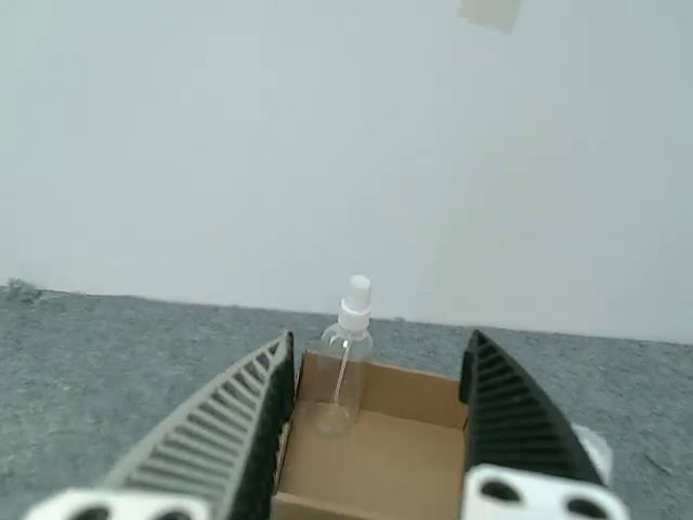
Report the point-to-point distance between the spot at pixel 543,83 and the spot at pixel 641,31. Answer in mm.

~95 mm.

What distance is the spot at pixel 543,83 from the camera at in mm?

~476 mm.

Could you tell me how far apart the spot at pixel 567,492 and the spot at pixel 321,261 really are in mm?

~512 mm.

How far off is the spot at pixel 314,237 from whoever took this picture in mm?

~561 mm.

How far away does the spot at pixel 131,95 sit from the point where this was shot in mm?

~480 mm.

how far the spot at pixel 314,237 from the spot at pixel 131,95
Answer in mm.

~234 mm.

